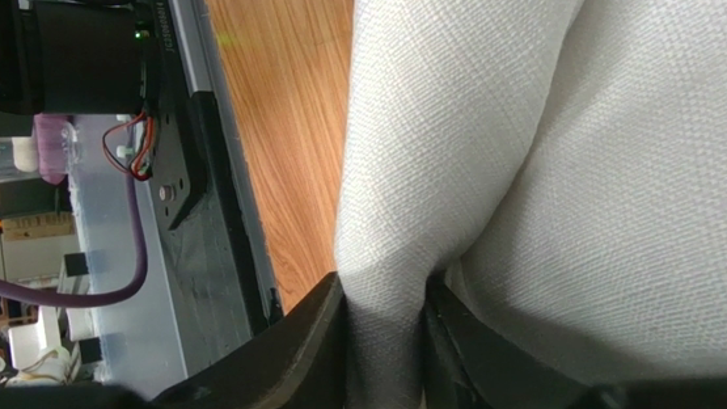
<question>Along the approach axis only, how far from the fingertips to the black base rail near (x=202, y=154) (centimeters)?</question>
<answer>13.5</answer>
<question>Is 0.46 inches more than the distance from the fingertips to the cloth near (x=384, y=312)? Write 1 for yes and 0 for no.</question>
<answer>0</answer>
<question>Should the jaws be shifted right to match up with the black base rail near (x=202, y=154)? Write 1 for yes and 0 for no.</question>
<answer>0</answer>
